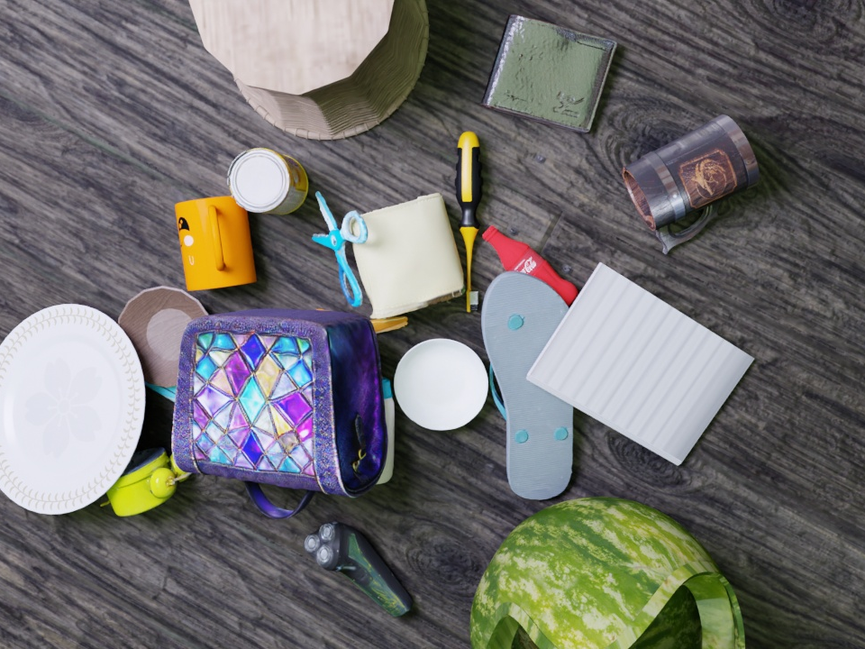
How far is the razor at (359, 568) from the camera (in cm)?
95.3
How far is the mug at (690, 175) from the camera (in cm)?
85.7
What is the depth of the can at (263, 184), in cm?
88.9
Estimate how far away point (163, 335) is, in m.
0.948
